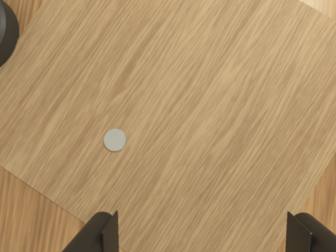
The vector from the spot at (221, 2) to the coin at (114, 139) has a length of 0.174 metres.
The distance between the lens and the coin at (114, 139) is 0.236 metres.
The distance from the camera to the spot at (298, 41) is 0.233 metres.
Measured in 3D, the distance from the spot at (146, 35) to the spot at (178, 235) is 0.198 metres.
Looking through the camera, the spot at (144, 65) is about 0.245 metres away.
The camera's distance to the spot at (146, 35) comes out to 0.249 metres.
